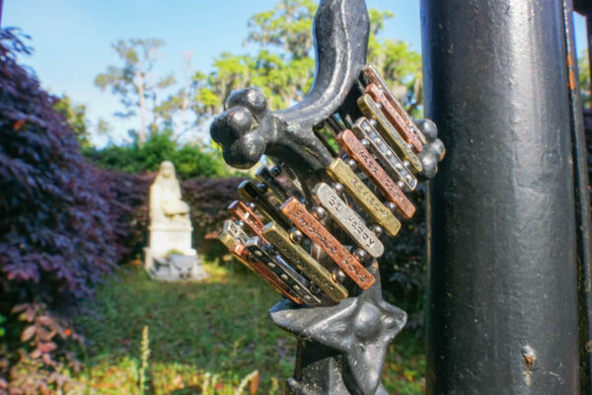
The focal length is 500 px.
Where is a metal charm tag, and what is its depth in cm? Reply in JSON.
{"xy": [375, 172], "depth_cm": 16.4}
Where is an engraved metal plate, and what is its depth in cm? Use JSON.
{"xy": [328, 243], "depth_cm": 16.3}
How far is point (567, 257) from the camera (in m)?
0.169
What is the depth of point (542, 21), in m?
0.171
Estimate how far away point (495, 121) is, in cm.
17.0
